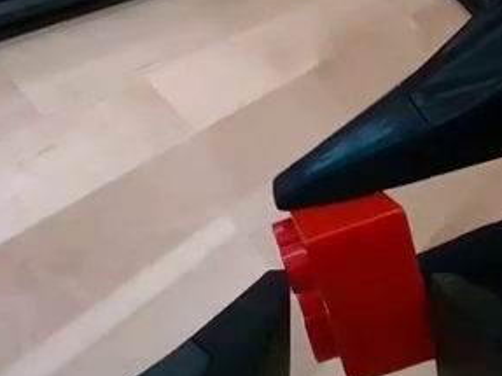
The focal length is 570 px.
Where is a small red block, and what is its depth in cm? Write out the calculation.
Pixel: (352, 292)
Edges: (335, 205), (383, 375)
Span in pixels = √((383 - 335)² + (375 - 205)²) = 177 px
Actual span ≈ 3.3 cm
Depth = focal length · actual span / span in pixels = 570 · 3.3 / 177 = 10.6 cm
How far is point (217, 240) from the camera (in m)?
0.298
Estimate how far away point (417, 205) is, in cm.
37.7
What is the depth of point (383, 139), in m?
0.111
